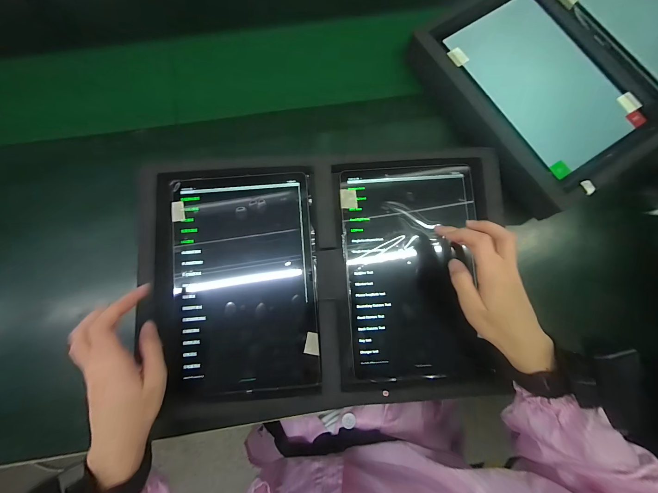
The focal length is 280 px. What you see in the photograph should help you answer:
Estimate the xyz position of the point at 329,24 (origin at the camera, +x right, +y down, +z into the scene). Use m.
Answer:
(0.000, -0.368, 0.462)

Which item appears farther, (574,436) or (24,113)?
(24,113)

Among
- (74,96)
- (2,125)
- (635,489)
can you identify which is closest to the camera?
(635,489)

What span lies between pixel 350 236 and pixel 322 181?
7.5cm

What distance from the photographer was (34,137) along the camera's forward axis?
538mm

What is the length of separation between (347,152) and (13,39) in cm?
72.6

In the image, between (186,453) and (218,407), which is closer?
(218,407)

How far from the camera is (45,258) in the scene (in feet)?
2.072

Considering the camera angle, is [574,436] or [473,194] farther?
[473,194]

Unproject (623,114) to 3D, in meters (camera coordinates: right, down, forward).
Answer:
(0.376, -0.170, 0.356)

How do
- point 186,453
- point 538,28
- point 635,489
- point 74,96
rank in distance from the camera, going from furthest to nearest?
point 186,453
point 74,96
point 538,28
point 635,489

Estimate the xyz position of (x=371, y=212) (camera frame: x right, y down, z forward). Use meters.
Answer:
(0.054, -0.042, 0.349)

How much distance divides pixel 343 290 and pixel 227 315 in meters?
0.141

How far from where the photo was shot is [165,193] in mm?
338

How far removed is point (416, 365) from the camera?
332 mm

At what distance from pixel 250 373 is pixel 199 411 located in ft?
0.237

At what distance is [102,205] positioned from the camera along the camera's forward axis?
68.3 centimetres

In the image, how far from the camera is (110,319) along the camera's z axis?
9.54 inches

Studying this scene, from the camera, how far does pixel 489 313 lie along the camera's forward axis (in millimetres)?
257

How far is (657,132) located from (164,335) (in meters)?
0.638

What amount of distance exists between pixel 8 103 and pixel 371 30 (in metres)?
0.638

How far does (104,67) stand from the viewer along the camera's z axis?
65.1cm

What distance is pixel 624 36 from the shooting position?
453 millimetres
